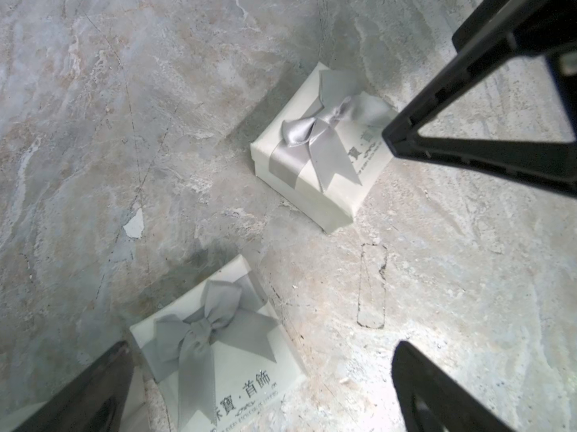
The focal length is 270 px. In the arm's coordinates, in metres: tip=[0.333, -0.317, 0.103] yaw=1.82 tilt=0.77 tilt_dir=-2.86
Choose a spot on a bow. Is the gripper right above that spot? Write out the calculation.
Bow: at (231, 325)
Where the gripper would land: (265, 326)
Error right in the image ~ -0.018 m
Error up in the image ~ 0.001 m
Image right, in the arm's axes = (cos(yaw), sin(yaw)) = (cos(1.82), sin(1.82)) = (-0.247, 0.969)
Image up, in the arm's axes = (-sin(yaw), cos(yaw)) = (-0.969, -0.247)
Move = error right * image right + error up * image up = -0.018 * (-0.247, 0.969) + 0.001 * (-0.969, -0.247) = (0.003, -0.018) m
Goal = tip + move = (0.333, -0.317) + (0.003, -0.018) = (0.336, -0.335) m
Length of the move = sqrt(0.003**2 + (-0.018)**2) = 0.018 m
Lined up (within 0.02 m)? 0.018 < 0.02, so yes
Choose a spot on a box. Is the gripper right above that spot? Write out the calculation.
Box: at (247, 381)
Where the gripper would land: (265, 326)
Error right in the image ~ -0.010 m
Error up in the image ~ -0.025 m
Image right, in the arm's axes = (cos(yaw), sin(yaw)) = (cos(1.82), sin(1.82)) = (-0.247, 0.969)
Image up, in the arm's axes = (-sin(yaw), cos(yaw)) = (-0.969, -0.247)
Move = error right * image right + error up * image up = -0.010 * (-0.247, 0.969) + (-0.025) * (-0.969, -0.247) = (0.027, -0.004) m
Goal = tip + move = (0.333, -0.317) + (0.027, -0.004) = (0.360, -0.321) m
Length of the move = sqrt(0.027**2 + (-0.004)**2) = 0.027 m
Lined up (within 0.02 m)? 0.027 >= 0.02, so no
